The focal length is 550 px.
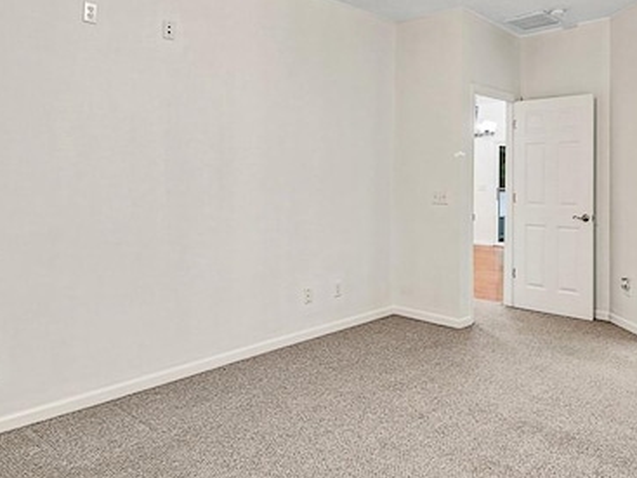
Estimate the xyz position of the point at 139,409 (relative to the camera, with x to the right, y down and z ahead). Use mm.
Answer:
(-923, 900, 3150)

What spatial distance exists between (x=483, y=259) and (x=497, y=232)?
5.37 feet

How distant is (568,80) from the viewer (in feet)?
15.1

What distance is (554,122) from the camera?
4.64 meters

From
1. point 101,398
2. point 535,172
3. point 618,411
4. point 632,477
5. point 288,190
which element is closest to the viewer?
point 632,477

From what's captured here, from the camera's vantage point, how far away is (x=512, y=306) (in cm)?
505

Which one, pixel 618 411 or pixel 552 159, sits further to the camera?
pixel 552 159

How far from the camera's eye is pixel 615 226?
4293 millimetres

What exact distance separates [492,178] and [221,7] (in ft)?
23.3

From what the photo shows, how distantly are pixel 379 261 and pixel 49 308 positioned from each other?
257cm

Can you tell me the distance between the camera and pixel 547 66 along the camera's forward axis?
15.6ft

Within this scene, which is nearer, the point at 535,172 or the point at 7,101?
the point at 7,101

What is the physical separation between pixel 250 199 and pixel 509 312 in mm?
2629

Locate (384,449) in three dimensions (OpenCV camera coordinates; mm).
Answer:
(311, 952, 2512)

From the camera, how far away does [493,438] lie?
2527mm

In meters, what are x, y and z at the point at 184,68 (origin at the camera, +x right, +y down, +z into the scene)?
(-0.80, -1.05, 3.48)

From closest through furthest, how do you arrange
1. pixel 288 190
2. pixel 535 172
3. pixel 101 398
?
pixel 101 398
pixel 288 190
pixel 535 172

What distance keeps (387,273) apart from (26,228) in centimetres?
283

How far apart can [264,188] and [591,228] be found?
9.08 ft

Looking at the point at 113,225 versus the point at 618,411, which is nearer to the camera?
the point at 618,411

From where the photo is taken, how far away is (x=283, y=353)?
398cm

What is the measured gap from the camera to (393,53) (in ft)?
15.7

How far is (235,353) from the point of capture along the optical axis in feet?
12.6
